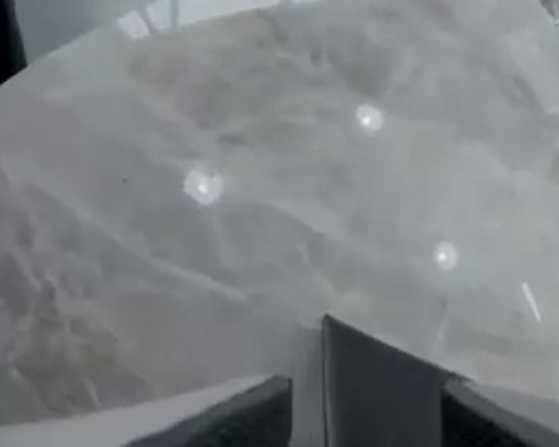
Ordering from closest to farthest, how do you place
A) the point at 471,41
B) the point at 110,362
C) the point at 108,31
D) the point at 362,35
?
the point at 110,362 → the point at 108,31 → the point at 362,35 → the point at 471,41

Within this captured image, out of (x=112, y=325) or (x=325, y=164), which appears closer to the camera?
(x=112, y=325)

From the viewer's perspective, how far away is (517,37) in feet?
0.95

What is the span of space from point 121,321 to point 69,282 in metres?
0.03

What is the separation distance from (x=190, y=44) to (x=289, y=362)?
19.3 cm

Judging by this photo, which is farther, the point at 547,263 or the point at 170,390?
the point at 547,263

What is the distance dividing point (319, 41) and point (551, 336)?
313mm

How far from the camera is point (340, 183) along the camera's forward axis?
0.19 meters

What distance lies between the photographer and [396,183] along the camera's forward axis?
20.2 cm

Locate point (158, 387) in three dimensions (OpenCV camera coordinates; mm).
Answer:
(-61, 78, 149)

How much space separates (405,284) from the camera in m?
0.19

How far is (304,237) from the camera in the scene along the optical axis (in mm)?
181

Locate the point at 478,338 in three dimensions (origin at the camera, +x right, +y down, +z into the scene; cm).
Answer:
(13.7, 8.4, 19.3)

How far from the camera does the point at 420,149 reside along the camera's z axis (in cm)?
21.3

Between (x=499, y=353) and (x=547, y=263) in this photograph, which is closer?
(x=499, y=353)

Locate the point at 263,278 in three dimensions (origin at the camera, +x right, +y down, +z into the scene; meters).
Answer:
(-0.009, 0.029, 0.171)

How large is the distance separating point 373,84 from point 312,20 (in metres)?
0.07

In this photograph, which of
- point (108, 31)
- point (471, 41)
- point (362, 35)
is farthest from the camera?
point (471, 41)

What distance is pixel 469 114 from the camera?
0.23 metres

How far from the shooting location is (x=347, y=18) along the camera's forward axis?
0.735 ft

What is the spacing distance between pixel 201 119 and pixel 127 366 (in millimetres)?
132

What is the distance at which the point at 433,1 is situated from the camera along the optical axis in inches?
10.21
